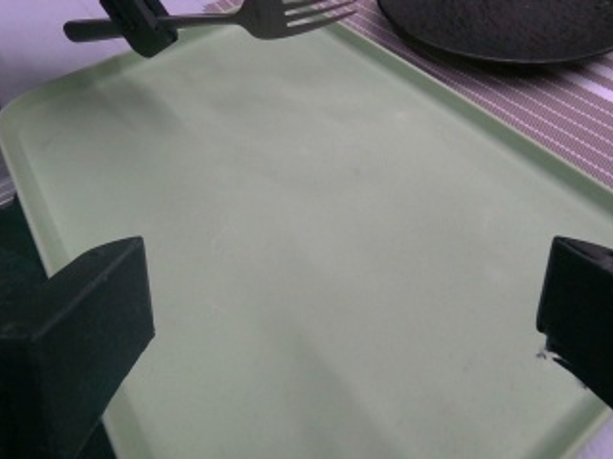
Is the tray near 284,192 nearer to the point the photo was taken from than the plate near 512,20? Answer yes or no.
yes
